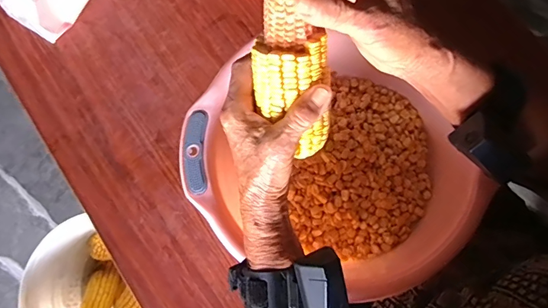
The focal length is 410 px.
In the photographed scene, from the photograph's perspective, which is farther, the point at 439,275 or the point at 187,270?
the point at 187,270

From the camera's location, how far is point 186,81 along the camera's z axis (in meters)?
0.557

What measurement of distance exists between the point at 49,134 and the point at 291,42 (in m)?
0.399

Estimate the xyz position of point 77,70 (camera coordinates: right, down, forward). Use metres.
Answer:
(-0.262, -0.113, 0.572)

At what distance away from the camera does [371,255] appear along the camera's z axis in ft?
1.471

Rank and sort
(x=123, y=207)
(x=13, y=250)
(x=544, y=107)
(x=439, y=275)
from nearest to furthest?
1. (x=544, y=107)
2. (x=439, y=275)
3. (x=123, y=207)
4. (x=13, y=250)

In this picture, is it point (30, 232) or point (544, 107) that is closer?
point (544, 107)

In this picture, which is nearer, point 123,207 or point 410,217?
point 410,217

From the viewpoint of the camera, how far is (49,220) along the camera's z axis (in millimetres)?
1004

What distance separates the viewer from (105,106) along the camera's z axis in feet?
1.822

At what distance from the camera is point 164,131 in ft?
1.776

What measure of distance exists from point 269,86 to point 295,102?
2.3cm

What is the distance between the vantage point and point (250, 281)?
0.338 meters

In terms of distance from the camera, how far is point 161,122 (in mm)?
545

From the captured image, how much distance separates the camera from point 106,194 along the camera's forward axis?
52.6 cm

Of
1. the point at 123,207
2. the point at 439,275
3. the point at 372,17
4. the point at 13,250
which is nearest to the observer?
the point at 372,17

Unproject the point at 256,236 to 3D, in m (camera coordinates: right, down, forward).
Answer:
(-0.014, 0.066, 0.334)

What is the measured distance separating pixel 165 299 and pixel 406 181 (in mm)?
307

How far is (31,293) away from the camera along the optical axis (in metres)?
0.726

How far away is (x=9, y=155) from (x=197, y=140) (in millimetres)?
844

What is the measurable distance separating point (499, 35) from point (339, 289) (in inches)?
17.85

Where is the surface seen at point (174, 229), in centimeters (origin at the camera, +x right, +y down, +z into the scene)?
(-11.8, 9.0, 50.7)

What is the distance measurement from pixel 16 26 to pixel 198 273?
429 millimetres
